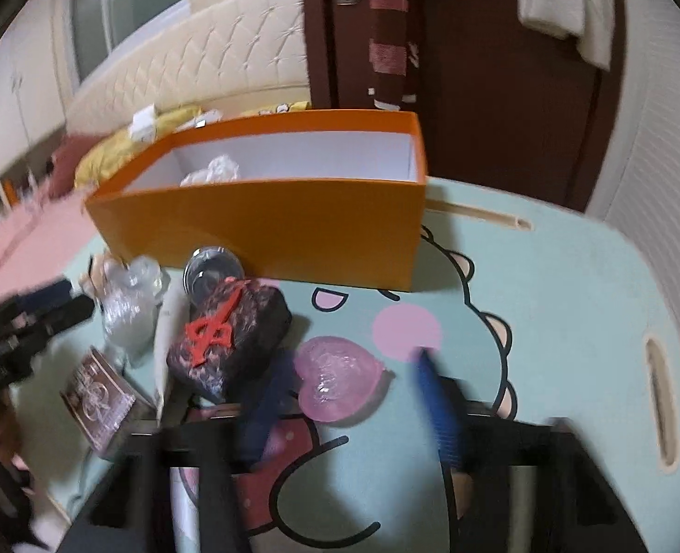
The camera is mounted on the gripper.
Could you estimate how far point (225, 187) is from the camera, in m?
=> 0.123 metres
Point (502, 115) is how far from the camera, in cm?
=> 51.8 centimetres
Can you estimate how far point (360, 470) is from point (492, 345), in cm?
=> 8.7 centimetres
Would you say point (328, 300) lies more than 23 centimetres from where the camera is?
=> No
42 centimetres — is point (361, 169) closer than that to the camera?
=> Yes
